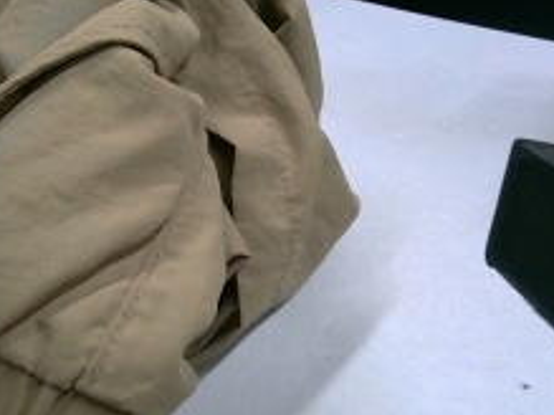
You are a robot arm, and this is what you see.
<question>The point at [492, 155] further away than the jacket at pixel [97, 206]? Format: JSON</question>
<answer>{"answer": true}</answer>
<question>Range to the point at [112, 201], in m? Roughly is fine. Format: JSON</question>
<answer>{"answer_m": 0.09}</answer>
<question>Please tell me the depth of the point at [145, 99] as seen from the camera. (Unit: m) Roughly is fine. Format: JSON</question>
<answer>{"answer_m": 0.10}</answer>
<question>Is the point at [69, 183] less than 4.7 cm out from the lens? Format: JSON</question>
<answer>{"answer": false}</answer>
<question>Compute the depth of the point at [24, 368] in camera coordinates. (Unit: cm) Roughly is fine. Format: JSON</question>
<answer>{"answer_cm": 8}</answer>
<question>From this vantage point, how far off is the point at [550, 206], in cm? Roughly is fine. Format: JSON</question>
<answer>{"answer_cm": 8}</answer>
